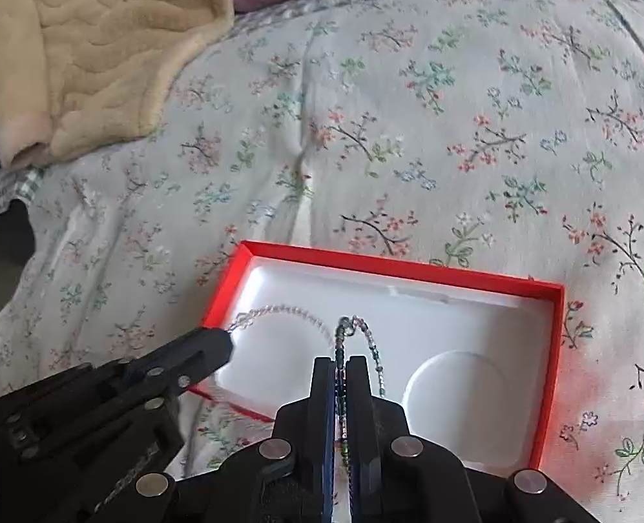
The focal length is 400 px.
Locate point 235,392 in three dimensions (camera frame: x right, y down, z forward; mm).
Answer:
(-47, 69, 200)

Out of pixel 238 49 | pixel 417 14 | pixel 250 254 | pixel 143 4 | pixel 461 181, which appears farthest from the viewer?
pixel 143 4

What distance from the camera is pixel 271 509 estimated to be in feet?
0.219

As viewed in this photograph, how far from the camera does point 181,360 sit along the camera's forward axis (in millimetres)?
167

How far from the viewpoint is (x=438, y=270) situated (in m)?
0.188

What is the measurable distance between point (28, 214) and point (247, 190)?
58.4cm

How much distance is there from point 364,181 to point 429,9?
0.213 metres

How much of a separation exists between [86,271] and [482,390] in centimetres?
42.7

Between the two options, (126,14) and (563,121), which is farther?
(126,14)

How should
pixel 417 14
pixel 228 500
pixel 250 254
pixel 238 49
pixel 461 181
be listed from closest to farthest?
pixel 228 500 < pixel 250 254 < pixel 461 181 < pixel 417 14 < pixel 238 49

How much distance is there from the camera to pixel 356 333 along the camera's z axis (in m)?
0.207

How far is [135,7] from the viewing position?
0.469 m

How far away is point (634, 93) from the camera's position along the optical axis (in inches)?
9.03

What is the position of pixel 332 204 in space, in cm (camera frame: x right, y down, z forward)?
(0.8, -4.3, 29.9)

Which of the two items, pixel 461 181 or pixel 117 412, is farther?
pixel 461 181

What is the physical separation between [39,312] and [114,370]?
0.357 meters

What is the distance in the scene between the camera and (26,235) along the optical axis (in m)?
0.719

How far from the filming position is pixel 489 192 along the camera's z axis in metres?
0.256

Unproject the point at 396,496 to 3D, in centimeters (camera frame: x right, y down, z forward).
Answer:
(1.4, 4.7, 6.8)

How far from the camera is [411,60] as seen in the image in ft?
1.019

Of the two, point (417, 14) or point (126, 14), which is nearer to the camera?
point (417, 14)

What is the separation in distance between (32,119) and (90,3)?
24.4 centimetres

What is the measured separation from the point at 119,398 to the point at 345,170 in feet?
0.786
